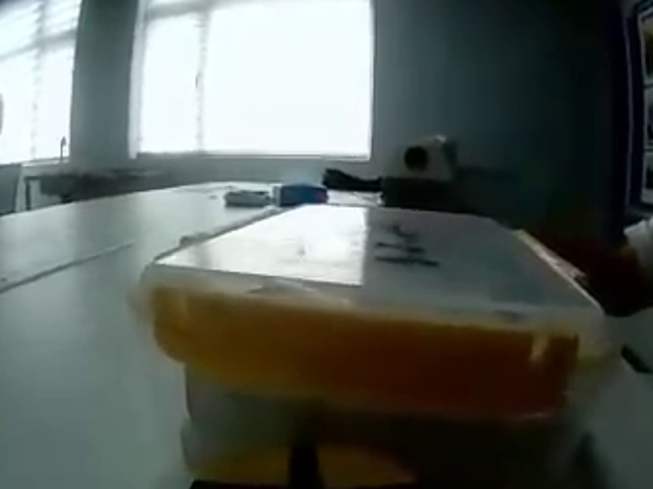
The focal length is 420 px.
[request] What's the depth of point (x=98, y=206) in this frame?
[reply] 102.8 cm
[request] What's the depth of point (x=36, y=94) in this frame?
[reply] 301.6 cm
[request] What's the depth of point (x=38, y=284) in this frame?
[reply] 37.2 cm
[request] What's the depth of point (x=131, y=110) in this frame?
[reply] 280.2 cm
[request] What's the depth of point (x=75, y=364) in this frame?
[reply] 22.7 cm
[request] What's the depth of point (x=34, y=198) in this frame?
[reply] 286.1 cm
